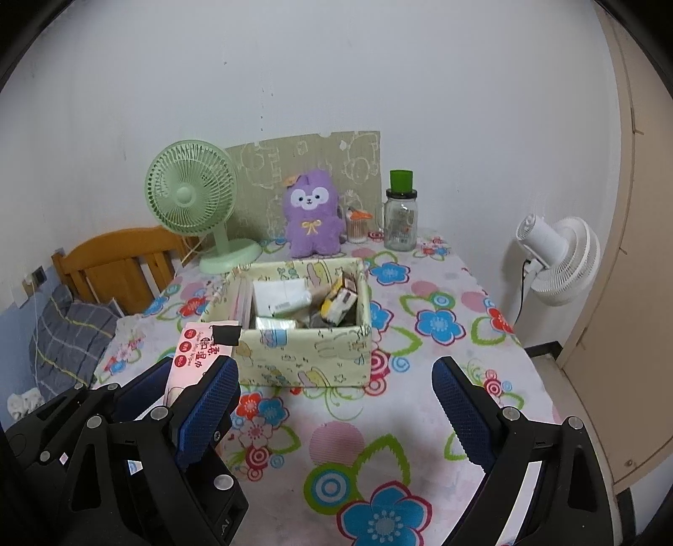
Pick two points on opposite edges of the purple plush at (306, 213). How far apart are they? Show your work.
True size ≈ 12.6 cm
Opposite edges: (285, 215), (337, 211)
Size in the image = √((337 - 285)² + (215 - 211)²) = 52 px
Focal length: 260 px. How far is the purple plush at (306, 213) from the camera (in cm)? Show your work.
Distance from the camera = focal length × true size / size in the image = 260 × 12.6 / 52 = 63.0 cm
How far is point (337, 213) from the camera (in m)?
0.61
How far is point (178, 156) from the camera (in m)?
0.40
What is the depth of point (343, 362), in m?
0.27
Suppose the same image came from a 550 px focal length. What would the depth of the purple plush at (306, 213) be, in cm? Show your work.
Distance from the camera = focal length × true size / size in the image = 550 × 12.6 / 52 = 133.3 cm
